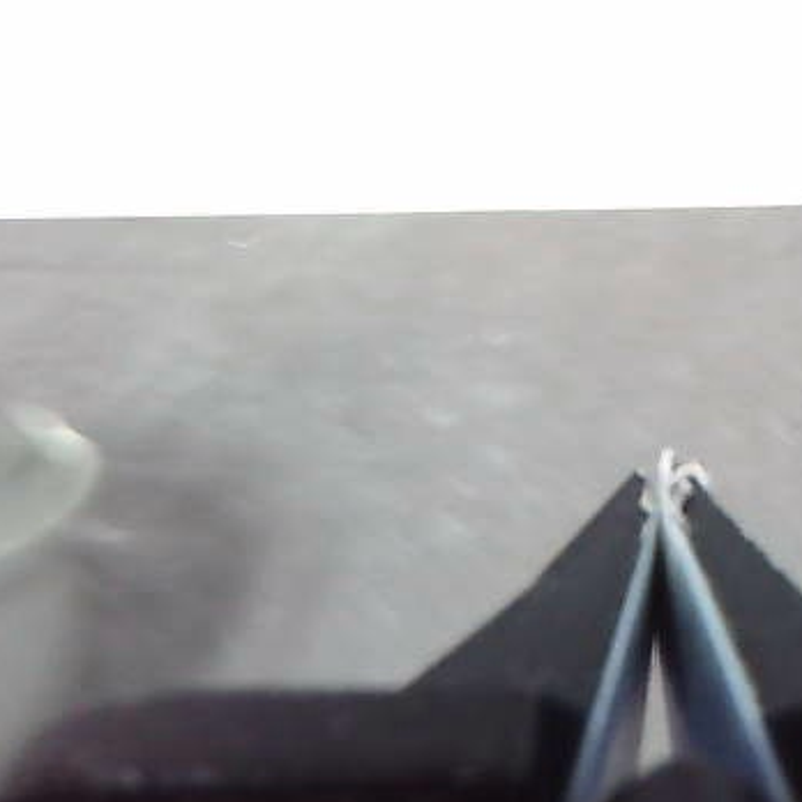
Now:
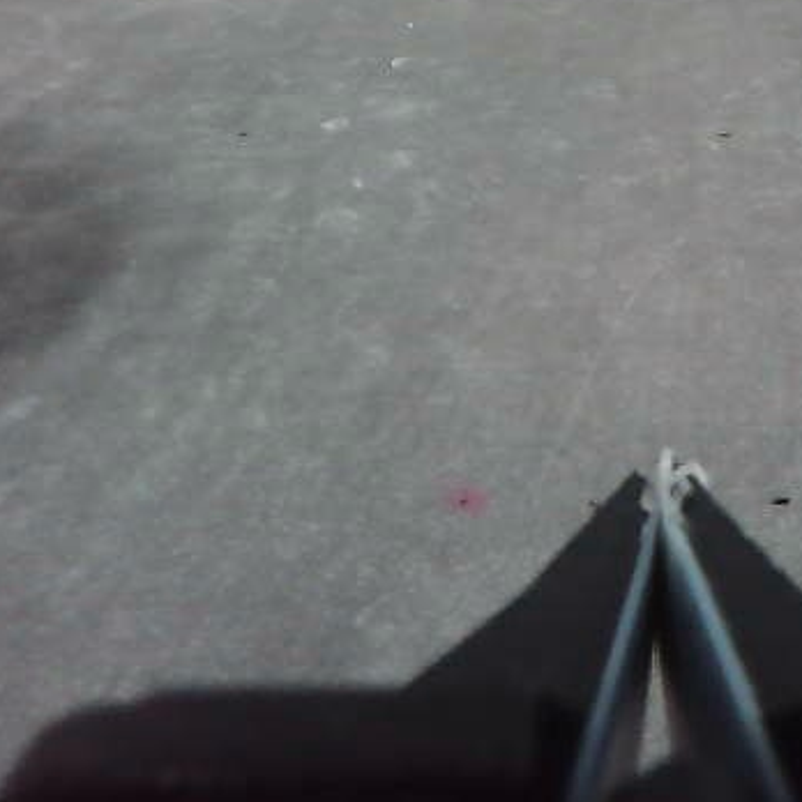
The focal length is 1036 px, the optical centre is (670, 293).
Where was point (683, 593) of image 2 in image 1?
on the gripper
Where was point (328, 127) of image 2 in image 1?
[438, 412]
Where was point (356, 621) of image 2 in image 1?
out of view
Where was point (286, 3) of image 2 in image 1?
[398, 266]
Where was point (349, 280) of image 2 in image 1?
[460, 590]
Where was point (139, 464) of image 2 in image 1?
out of view
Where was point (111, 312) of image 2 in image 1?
[255, 628]
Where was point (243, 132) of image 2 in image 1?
[364, 418]
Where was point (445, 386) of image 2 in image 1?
hidden
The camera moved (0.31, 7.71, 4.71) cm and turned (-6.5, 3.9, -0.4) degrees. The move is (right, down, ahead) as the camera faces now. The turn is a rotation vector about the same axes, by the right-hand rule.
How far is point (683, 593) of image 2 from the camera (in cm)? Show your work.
In image 1: it moves with the camera, so can't triangulate
Depth ≈ 10.3 cm
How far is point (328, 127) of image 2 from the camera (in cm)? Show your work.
In image 1: (438, 412)
Lens distortion: small
With the camera's turn undone = (438, 412) rotated by (6.5, -3.9, 0.4) degrees = (364, 293)
Disparity in y = 293 − 127 = 166 px
Pixels from centre = 293 − 293 = 0 px
Depth = (focal length × move down − pixels from centre × move ahead) / disparity = (1036 × 7.71 − 0 × 4.71) / 166 = (7987.56 − 0) / 166 = 7987.56 / 166 = 48.1 cm
